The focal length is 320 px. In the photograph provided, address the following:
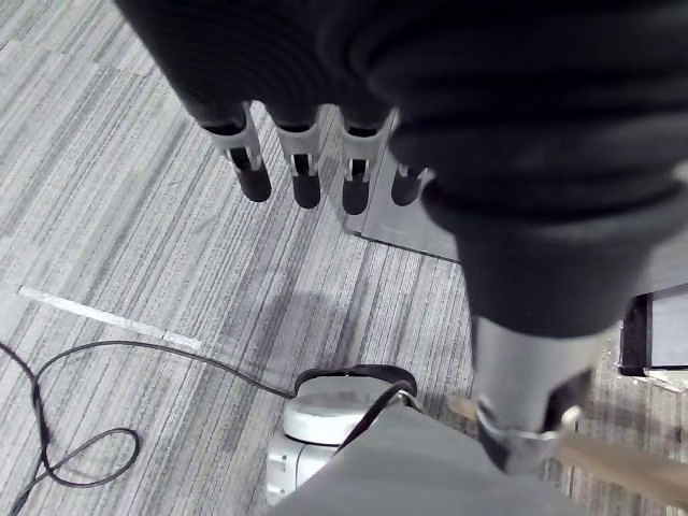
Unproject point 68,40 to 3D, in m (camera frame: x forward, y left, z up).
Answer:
(0.692, 0.615, 0.496)

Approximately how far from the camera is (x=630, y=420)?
0.527m

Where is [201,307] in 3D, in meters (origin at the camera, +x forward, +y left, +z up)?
(0.549, 0.254, -0.066)

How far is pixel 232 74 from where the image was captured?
0.068 m

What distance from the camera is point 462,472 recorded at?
0.678ft

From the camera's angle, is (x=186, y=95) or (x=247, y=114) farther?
(x=247, y=114)

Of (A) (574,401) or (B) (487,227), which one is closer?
(B) (487,227)

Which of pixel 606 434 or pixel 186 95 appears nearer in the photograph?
pixel 186 95

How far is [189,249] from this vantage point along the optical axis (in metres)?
0.576

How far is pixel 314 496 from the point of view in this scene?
181 millimetres

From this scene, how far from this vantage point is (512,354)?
0.219ft

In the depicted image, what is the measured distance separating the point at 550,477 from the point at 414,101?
2.083ft

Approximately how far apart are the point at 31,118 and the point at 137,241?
0.360m

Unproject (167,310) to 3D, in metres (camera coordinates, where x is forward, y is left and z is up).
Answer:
(0.545, 0.310, -0.069)

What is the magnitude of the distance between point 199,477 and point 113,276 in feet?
1.164

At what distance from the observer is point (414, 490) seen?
18.8 cm

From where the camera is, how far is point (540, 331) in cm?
6.2

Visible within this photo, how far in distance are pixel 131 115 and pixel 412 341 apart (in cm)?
69.7

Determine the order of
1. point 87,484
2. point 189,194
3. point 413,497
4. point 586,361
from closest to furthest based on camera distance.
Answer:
1. point 586,361
2. point 413,497
3. point 87,484
4. point 189,194

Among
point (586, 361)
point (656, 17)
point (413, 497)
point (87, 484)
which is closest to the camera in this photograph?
point (656, 17)

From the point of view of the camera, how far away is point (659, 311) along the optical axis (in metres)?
0.526

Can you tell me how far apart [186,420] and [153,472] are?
0.259 feet
